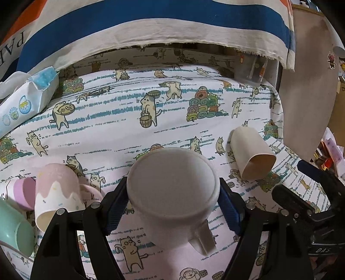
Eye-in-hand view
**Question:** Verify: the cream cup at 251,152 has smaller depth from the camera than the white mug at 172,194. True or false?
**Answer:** False.

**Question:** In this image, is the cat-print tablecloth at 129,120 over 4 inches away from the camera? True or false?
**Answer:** True.

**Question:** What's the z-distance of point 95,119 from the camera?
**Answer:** 6.3 inches.

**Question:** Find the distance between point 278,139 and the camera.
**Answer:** 13.3 inches.

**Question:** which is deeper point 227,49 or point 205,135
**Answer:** Point 227,49.

